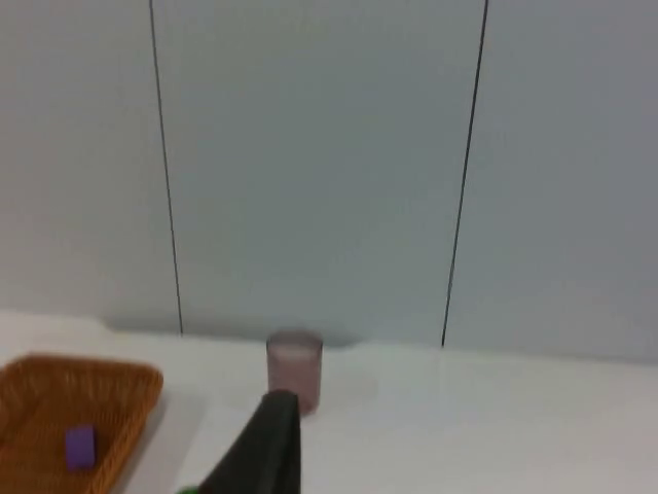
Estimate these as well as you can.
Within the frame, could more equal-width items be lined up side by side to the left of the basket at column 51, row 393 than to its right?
No

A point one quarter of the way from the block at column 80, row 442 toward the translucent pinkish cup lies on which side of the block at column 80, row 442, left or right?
Right

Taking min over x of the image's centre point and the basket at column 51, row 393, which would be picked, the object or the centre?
The object

